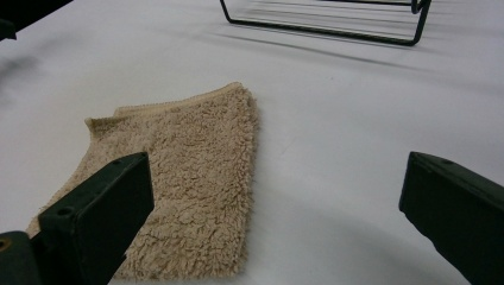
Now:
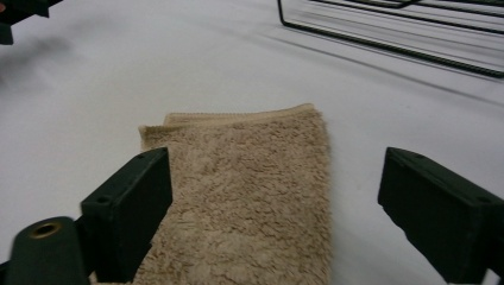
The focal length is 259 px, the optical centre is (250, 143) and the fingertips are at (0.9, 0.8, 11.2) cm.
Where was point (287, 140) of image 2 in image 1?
[217, 116]
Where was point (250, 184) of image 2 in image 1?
[181, 157]
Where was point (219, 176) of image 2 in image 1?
[155, 154]
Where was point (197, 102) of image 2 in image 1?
[148, 97]
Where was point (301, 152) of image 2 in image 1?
[228, 125]
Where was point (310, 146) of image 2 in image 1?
[236, 118]
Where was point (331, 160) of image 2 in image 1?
[256, 130]
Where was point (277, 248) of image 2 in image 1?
[198, 206]
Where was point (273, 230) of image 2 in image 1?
[197, 192]
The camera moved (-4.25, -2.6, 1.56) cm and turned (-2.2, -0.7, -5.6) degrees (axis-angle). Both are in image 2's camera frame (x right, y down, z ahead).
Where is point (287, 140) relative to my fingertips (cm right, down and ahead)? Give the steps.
Match in image 1: (217, 116)
Lens distortion: small
Corrected for the turn = (217, 116) rotated by (2.2, 0.7, 5.6) degrees = (223, 103)
Disparity in x = 223 - 287 = -64 px
Pixels from centre = 223 - 250 = -27 px
Depth = (focal length × move right - pixels from centre × move ahead) / disparity = (259 × (-4.25) - (-27) × 1.56) / (-64) = (-1100.75 - (-42.12)) / (-64) = -1058.63 / (-64) = 16.5 cm
Right of the camera = (x - centre x) × depth / focal length = (287 - 250) × 16.5 / 259 = 2.4 cm
Down from the camera = (y - centre y) × depth / focal length = (140 - 143) × 16.5 / 259 = -0.2 cm
From the fingertips = (right, down, depth) - fingertips = (2.4, -0.2, 16.5) - (0.9, 0.8, 11.2) = (1.5, -1.0, 5.3) cm
Would closing now pinch that exact spot? no
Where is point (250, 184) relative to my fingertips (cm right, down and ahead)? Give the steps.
Match in image 1: (181, 157)
Lens distortion: small
Corrected for the turn = (181, 157) rotated by (2.2, 0.7, 5.6) degrees = (184, 140)
Disparity in x = 184 - 250 = -66 px
Pixels from centre = 184 - 250 = -66 px
Depth = (focal length × move right - pixels from centre × move ahead) / disparity = (259 × (-4.25) - (-66) × 1.56) / (-66) = (-1100.75 - (-102.96)) / (-66) = -997.79 / (-66) = 15.1 cm
Right of the camera = (x - centre x) × depth / focal length = (250 - 250) × 15.1 / 259 = 0.0 cm
Down from the camera = (y - centre y) × depth / focal length = (184 - 143) × 15.1 / 259 = 2.4 cm
From the fingertips = (right, down, depth) - fingertips = (0.0, 2.4, 15.1) - (0.9, 0.8, 11.2) = (-0.9, 1.6, 3.9) cm
Would closing now pinch that exact spot? no
